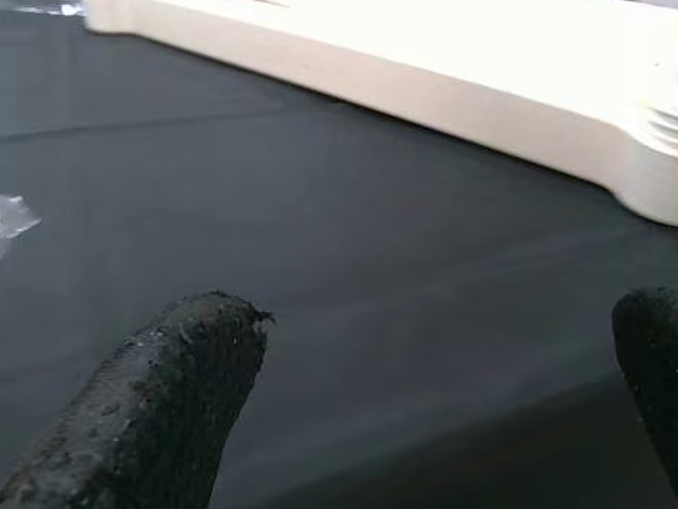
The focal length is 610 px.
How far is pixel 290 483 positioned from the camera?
6.33 inches

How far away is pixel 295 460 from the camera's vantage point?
16.6cm

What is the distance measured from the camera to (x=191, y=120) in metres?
0.36

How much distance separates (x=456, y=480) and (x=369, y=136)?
0.23 meters

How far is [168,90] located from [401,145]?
16.4 cm

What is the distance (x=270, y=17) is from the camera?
454 mm

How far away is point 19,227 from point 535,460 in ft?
0.72

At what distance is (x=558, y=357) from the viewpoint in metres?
0.20

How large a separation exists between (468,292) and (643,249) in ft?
0.30

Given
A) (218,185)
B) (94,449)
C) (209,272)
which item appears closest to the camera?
(94,449)

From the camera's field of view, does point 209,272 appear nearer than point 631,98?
Yes

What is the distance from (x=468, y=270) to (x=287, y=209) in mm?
89

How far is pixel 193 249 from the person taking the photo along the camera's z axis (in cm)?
24.9

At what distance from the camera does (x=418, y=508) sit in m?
0.16

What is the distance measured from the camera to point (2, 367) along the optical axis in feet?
0.63

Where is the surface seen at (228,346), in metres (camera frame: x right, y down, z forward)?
(-0.016, 0.014, 0.090)

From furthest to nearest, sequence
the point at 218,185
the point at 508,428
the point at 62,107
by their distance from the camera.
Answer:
the point at 62,107 > the point at 218,185 > the point at 508,428

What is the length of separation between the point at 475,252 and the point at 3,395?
17.5 centimetres

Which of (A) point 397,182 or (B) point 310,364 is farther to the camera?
(A) point 397,182

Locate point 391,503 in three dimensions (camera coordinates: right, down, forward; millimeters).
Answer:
(14, 67, 160)

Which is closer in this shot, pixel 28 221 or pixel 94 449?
pixel 94 449

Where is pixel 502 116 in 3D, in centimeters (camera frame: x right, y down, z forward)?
(9.1, -7.6, 32.8)

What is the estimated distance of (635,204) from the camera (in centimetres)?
27.8
